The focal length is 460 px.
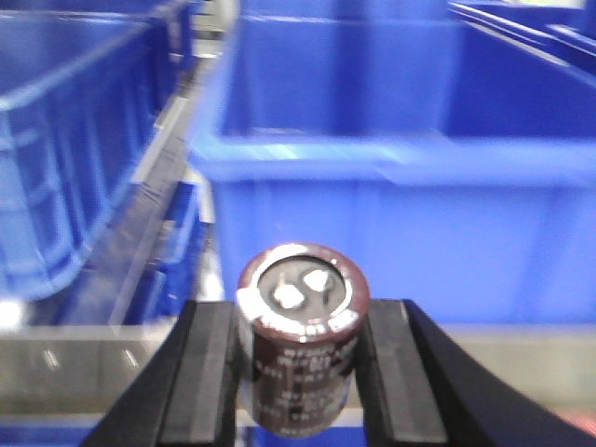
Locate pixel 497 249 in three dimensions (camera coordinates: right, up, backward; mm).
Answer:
(138, -29, -323)

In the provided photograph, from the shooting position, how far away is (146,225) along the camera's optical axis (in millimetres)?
517

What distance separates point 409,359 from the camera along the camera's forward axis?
9.0 cm

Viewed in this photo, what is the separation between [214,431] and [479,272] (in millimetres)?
298

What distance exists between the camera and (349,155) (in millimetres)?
278

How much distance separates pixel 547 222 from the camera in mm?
312

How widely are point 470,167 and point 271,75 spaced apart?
0.477 m

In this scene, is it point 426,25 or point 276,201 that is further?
point 426,25

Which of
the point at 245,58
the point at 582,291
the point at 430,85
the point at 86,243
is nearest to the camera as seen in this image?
the point at 582,291

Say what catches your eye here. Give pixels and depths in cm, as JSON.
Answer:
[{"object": "blue bin", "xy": [400, 168], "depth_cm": 27.8}, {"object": "capacitor", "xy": [303, 349], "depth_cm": 9.1}]

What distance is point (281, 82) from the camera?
2.314 feet

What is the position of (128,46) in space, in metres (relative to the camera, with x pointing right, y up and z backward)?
(-0.200, 0.188, -0.541)

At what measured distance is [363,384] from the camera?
0.321 feet

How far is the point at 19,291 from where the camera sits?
360 millimetres

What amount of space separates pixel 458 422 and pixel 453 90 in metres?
0.684

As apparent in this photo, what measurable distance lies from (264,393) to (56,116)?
34.9 centimetres

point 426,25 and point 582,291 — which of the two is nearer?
point 582,291

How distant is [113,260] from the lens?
45.5cm
